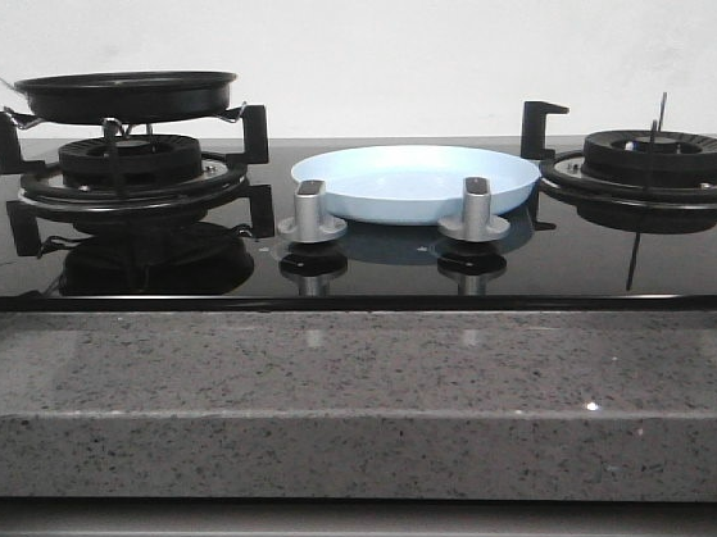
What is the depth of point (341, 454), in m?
0.24
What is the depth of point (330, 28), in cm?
74.5
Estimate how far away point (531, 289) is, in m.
0.85
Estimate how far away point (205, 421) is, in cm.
23.5
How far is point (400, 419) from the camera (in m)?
0.23
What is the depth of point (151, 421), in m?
0.24
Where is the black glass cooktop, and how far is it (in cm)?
(557, 254), 83.5 cm
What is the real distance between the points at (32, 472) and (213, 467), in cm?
7.1
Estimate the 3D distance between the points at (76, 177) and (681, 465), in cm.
45.7
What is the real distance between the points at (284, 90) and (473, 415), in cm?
63.5
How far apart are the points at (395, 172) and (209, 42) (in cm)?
35.2
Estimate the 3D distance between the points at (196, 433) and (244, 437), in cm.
1.8
